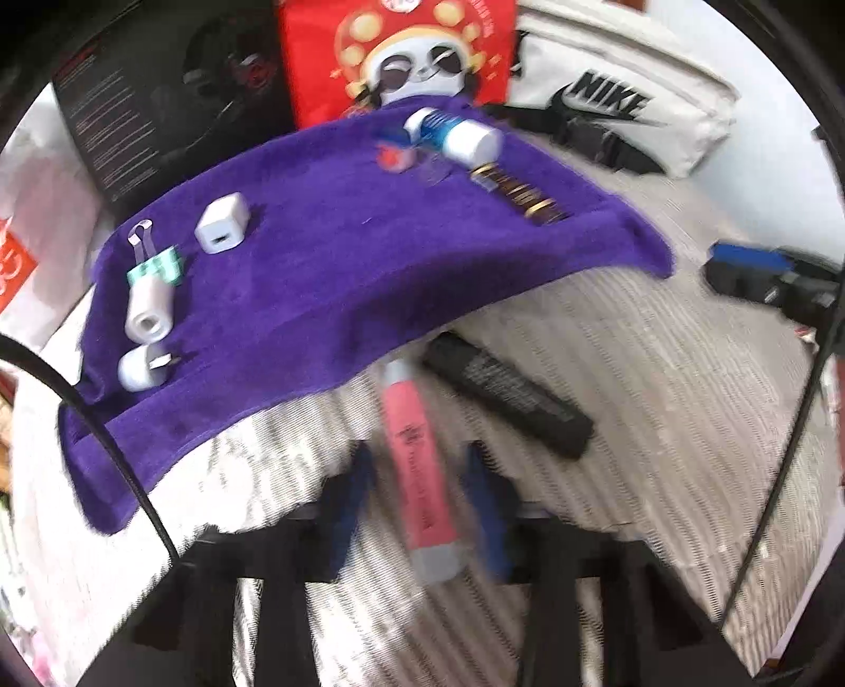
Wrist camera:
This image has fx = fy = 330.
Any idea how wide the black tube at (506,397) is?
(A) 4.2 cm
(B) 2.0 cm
B
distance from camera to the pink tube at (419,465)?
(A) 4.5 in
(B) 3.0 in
A
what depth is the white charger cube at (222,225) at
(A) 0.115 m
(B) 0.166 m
B
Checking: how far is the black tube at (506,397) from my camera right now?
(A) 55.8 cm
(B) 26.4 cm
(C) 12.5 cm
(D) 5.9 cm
C
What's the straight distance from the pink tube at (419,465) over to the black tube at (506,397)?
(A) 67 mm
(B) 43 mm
B
